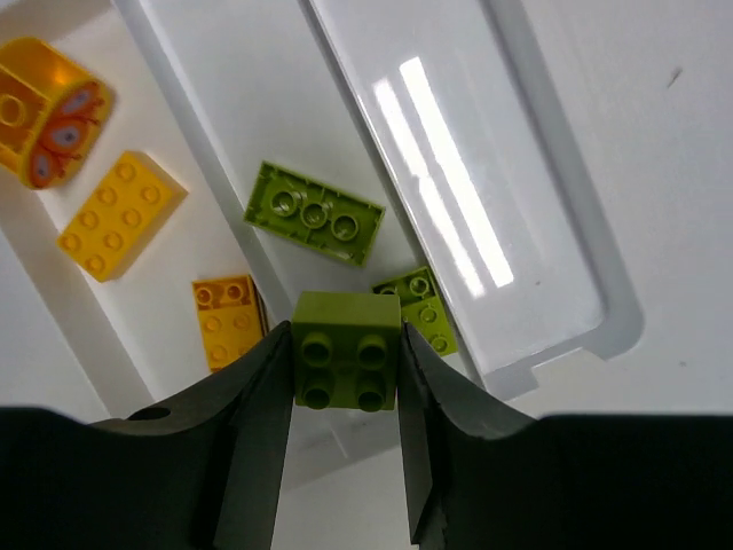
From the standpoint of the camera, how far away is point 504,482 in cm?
4.6

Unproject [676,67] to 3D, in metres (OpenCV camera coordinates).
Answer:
(0.152, -0.106, 0.218)

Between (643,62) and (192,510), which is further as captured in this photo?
(643,62)

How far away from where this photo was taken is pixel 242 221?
0.791 feet

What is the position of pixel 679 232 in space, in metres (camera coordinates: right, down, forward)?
(0.164, -0.026, 0.232)

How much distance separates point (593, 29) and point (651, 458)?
0.247 meters

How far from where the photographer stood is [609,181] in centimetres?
22.8

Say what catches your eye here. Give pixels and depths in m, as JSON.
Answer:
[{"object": "tray", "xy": [550, 228], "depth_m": 0.234}, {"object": "small lime brick", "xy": [347, 344], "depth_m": 0.132}]

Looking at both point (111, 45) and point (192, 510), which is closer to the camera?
point (192, 510)

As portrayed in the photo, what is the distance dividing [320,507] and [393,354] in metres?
0.187

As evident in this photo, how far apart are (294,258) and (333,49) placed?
10.8cm

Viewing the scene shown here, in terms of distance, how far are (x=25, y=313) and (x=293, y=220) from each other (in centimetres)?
17.6

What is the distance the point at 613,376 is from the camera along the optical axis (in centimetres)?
24.9

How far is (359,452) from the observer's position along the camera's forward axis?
237mm

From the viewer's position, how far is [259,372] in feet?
0.324

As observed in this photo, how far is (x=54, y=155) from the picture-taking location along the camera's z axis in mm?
217

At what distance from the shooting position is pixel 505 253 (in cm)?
23.7

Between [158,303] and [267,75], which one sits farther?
[158,303]
